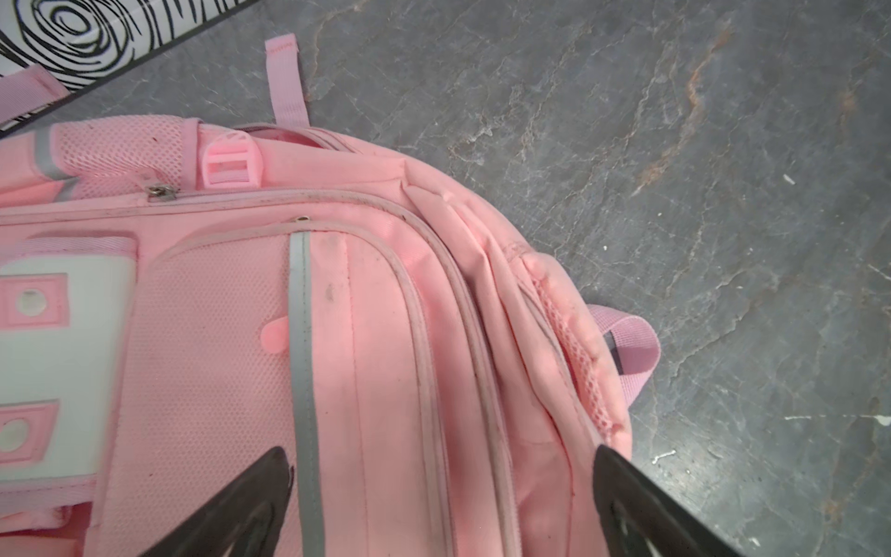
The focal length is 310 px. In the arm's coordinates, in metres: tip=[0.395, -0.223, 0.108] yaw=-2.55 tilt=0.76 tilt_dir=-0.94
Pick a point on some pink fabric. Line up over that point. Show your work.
Pink fabric: pixel (283, 72)
Spot straight below the gripper: (442, 440)
Offset right in the image ≈ -0.131 m
Offset up in the image ≈ 0.252 m
Image right, in the arm's axes = (cos(yaw), sin(yaw)) = (cos(-2.55), sin(-2.55)) = (-0.830, -0.558)
Image up, in the arm's axes = (-sin(yaw), cos(yaw)) = (0.558, -0.830)
Move = offset right × image right + offset up × image up = -0.131 × (-0.830, -0.558) + 0.252 × (0.558, -0.830) = (0.249, -0.136) m
New position = tip + move = (0.395, -0.223) + (0.249, -0.136) = (0.644, -0.359) m
Length of the move = √(0.249² + (-0.136)²) = 0.284 m
Lined up before the move (within 0.02 m)? 0.284 ≥ 0.02, so no
